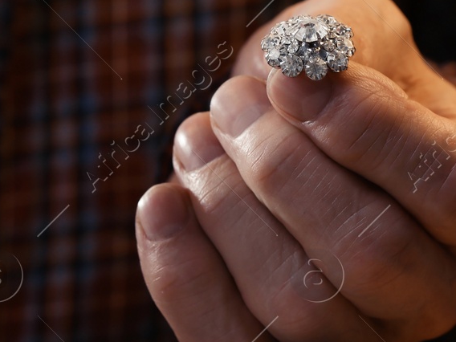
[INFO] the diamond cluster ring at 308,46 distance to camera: 38.5 cm
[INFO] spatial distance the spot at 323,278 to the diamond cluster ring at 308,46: 6.1 cm
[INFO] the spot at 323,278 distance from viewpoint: 40.4 cm
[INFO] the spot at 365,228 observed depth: 39.5 cm
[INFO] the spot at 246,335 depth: 41.1 cm
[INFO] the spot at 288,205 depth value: 39.6 cm
